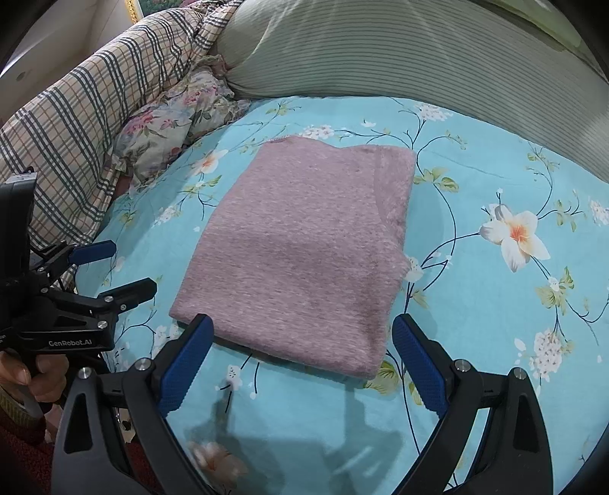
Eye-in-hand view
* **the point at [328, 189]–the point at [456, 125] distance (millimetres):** 318
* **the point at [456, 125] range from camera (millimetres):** 324
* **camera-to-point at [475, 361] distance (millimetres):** 149
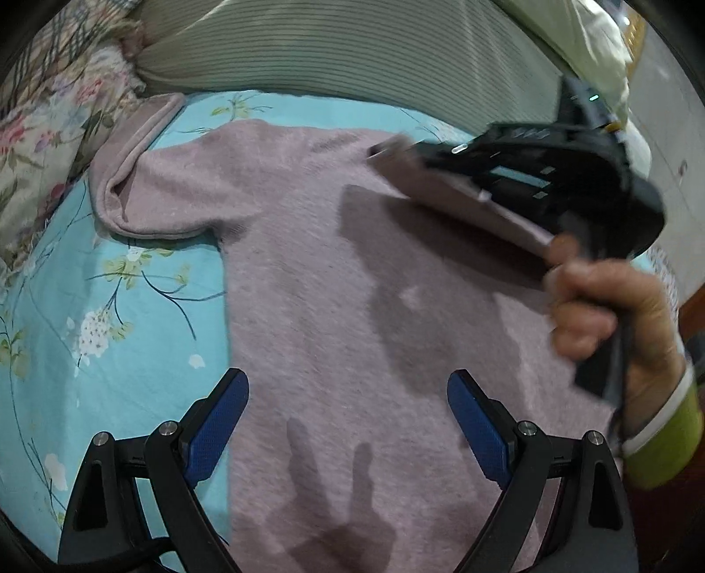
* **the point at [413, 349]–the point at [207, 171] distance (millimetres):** 280
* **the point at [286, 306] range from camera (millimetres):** 201
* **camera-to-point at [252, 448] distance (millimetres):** 144
